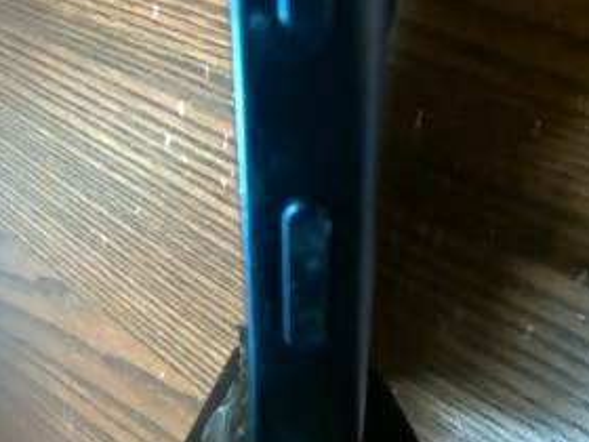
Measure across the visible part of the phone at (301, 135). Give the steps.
True span ~ 1.1 cm
Opposite edges: (236, 135), (379, 135)
Span in pixels = 379 - 236 = 143 px
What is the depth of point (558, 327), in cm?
10.7
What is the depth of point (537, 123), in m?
0.10
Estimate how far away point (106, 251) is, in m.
0.20
